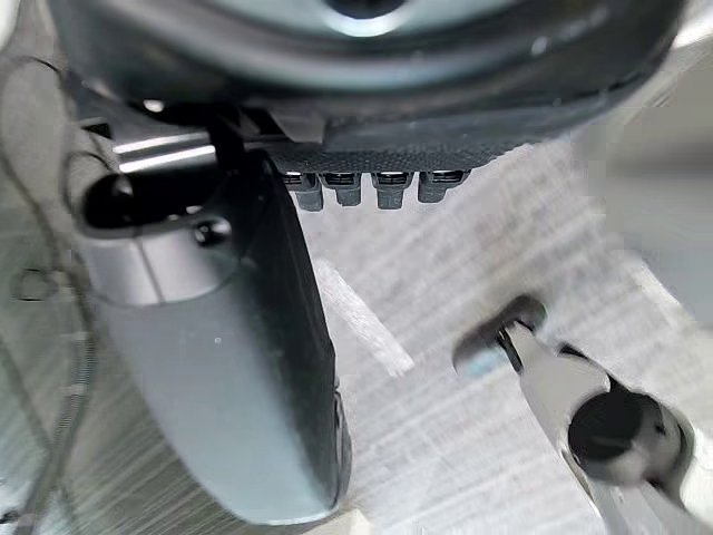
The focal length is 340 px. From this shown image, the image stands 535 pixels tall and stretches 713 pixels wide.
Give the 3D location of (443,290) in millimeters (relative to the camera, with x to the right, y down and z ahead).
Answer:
(148, 34, 612)

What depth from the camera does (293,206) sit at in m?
0.073

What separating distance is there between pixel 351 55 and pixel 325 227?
0.587 m

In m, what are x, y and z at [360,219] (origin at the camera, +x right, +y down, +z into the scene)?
(-0.004, -0.095, 0.606)

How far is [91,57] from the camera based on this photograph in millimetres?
42

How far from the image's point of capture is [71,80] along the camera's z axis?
45mm

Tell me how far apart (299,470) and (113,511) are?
1.363 m

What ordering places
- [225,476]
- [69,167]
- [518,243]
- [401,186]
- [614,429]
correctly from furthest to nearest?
[69,167] → [518,243] → [614,429] → [401,186] → [225,476]

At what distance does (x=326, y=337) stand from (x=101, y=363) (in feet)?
3.332

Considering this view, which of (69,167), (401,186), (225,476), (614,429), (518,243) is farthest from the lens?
(69,167)

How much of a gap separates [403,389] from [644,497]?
0.453 meters

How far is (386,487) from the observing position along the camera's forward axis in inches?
30.37

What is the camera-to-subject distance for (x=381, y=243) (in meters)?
0.611

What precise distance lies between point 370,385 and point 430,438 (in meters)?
0.171

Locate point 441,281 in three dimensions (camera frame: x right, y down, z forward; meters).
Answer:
(0.143, 0.018, 0.608)

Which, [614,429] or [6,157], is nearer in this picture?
[614,429]

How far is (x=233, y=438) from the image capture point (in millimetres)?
60

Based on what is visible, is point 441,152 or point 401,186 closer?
point 441,152

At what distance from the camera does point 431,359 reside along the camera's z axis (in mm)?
658

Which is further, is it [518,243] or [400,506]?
[400,506]

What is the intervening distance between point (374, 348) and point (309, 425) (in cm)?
62.5

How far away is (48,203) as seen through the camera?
2.408ft

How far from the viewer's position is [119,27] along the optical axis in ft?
0.130
